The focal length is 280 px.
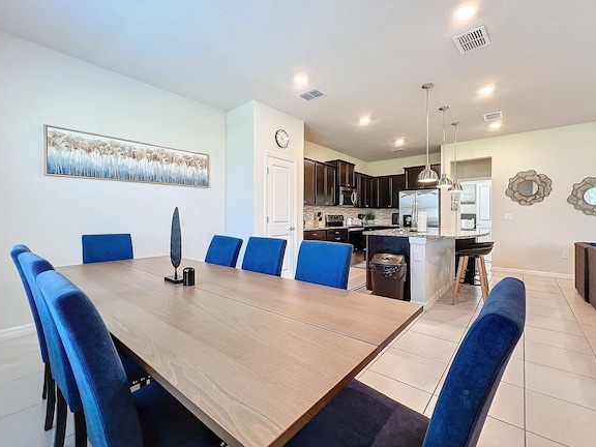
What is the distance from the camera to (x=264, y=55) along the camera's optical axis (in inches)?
111

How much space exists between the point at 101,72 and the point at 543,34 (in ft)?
14.6

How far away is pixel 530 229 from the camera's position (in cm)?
525

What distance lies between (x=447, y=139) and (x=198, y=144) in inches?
193

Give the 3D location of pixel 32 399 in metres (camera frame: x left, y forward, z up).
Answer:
(1.67, 1.83, -1.11)

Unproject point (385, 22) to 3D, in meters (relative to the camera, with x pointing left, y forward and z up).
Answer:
(-0.74, 2.30, 1.70)

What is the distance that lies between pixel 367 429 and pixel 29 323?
341cm

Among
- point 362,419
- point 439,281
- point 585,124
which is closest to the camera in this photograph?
point 362,419

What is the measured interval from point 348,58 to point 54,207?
3363 mm

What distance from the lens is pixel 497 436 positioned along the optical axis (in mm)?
1497

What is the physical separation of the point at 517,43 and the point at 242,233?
3.76 metres

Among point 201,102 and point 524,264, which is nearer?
point 201,102

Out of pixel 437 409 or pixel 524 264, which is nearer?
pixel 437 409

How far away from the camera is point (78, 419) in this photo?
1179 millimetres

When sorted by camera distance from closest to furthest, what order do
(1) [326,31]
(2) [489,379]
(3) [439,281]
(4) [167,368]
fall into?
1. (2) [489,379]
2. (4) [167,368]
3. (1) [326,31]
4. (3) [439,281]

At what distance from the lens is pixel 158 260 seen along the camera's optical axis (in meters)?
2.65

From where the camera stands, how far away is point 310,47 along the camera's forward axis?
8.75 feet

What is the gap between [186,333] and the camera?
1.04 m

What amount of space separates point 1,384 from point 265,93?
12.1 ft

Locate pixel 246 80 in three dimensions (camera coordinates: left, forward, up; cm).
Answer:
(62, 335, 175)

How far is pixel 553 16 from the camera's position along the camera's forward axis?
2182 millimetres

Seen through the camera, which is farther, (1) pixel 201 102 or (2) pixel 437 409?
(1) pixel 201 102

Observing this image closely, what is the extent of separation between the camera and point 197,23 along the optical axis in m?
2.37
